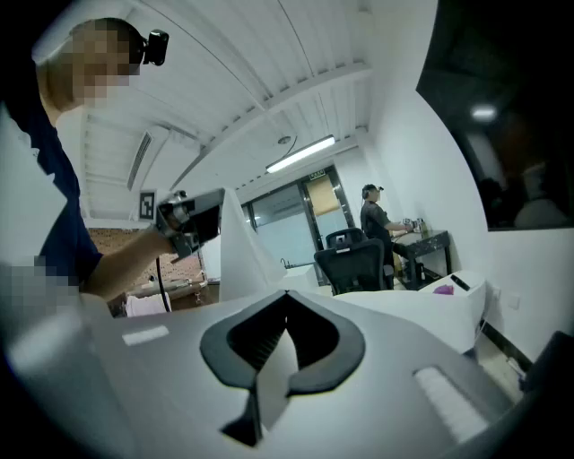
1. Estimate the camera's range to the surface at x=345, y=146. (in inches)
About 94.9 in.
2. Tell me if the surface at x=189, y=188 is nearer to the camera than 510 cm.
Yes.
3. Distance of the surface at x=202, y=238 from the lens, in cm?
About 24.7 cm.
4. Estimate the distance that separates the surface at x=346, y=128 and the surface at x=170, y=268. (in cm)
About 555.2 cm.
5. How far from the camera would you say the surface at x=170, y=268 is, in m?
About 3.107 m.
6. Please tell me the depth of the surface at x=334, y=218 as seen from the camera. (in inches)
About 115.3 in.
